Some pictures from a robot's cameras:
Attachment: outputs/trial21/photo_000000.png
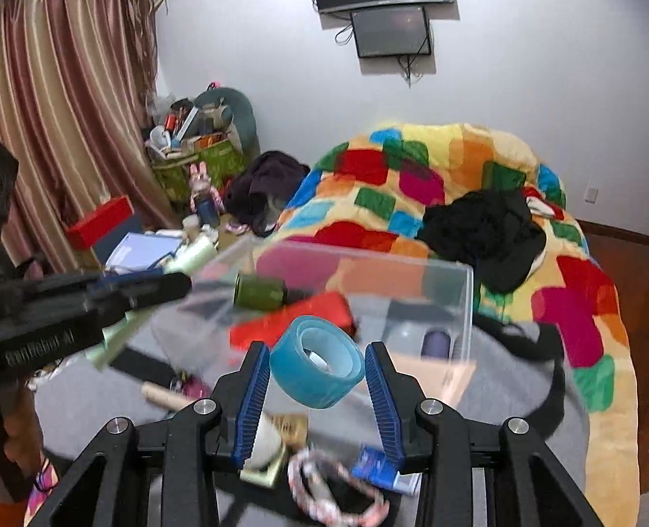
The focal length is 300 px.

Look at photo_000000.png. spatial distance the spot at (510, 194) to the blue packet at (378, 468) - 777mm
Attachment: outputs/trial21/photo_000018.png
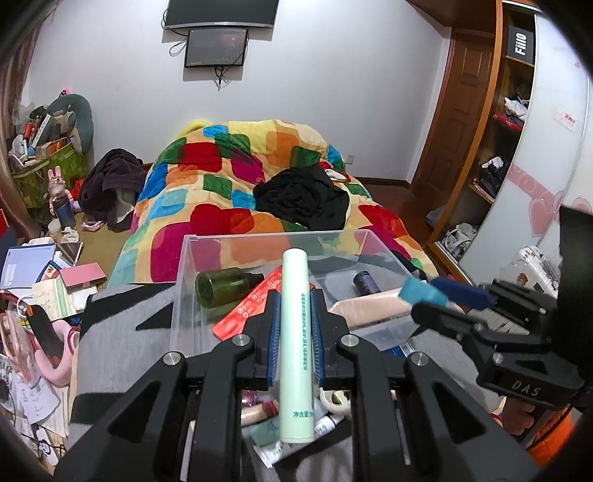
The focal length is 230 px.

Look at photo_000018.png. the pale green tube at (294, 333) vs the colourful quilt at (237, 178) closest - the pale green tube
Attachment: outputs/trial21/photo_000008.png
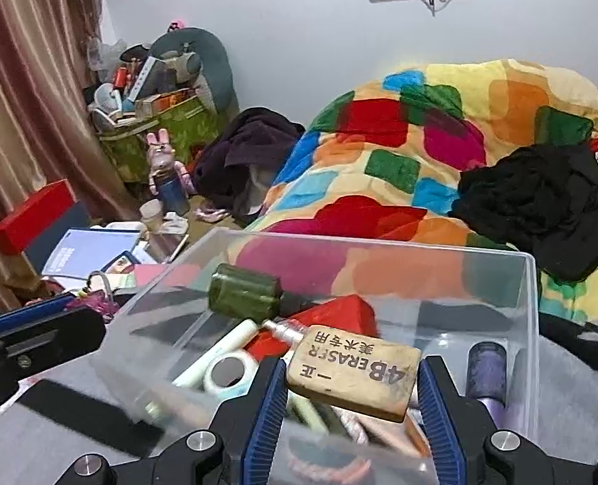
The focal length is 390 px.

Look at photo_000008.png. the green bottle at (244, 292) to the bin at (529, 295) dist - 208mm
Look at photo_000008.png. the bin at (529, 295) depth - 187mm
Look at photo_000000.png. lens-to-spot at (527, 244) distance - 547mm
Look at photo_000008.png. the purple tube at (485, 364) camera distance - 206mm
